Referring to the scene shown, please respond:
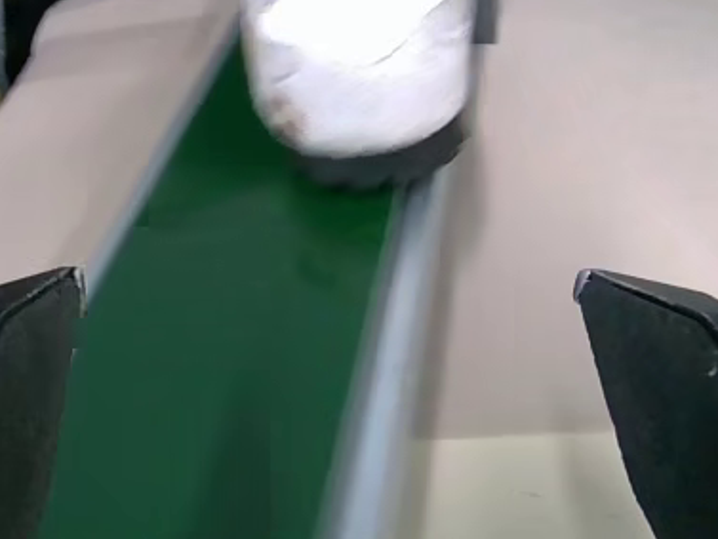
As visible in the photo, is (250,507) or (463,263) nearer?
(250,507)

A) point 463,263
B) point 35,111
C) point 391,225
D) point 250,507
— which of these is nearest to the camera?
point 250,507

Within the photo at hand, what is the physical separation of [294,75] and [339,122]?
0.017 meters

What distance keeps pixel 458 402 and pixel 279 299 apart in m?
0.081

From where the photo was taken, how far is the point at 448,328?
0.256 metres

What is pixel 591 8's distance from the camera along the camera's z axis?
39.3 cm

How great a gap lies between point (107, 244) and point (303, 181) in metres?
0.058

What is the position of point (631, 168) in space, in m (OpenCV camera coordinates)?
(0.103, -0.039, 0.299)

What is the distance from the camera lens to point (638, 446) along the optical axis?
0.310 ft

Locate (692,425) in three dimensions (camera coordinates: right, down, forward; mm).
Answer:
(35, 16, 83)

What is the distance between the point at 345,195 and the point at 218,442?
0.261 feet

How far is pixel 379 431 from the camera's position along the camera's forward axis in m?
0.151

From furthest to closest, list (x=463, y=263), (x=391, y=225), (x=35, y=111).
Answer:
(x=35, y=111)
(x=463, y=263)
(x=391, y=225)

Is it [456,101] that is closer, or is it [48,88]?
[456,101]

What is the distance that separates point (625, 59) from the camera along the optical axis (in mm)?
354

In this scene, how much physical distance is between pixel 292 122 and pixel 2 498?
0.142 metres

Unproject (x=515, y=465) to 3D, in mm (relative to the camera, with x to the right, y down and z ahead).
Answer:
(43, 55, 216)

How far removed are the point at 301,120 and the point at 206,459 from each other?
0.091 meters

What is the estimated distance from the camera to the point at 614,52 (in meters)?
0.361

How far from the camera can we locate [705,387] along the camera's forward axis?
8.2 cm

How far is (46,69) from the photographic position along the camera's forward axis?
0.443m

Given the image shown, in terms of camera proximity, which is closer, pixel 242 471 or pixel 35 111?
pixel 242 471

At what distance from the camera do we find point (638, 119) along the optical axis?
0.321 m
